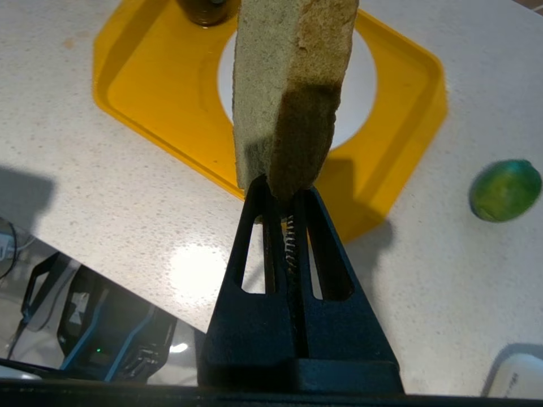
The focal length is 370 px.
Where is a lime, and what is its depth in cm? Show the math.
Position in the image: (506, 190)
Edge pixels: (487, 167), (522, 214)
Apparent size = √((522 - 487)² + (214 - 167)²) = 59 px
Physical size ≈ 6.8 cm
Depth = focal length × physical size / apparent size = 370 × 6.8 / 59 = 42.6 cm
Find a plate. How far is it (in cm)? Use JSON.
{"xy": [361, 95], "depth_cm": 46.6}
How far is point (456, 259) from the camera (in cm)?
47.3
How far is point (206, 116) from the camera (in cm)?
48.1
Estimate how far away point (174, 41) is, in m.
0.488
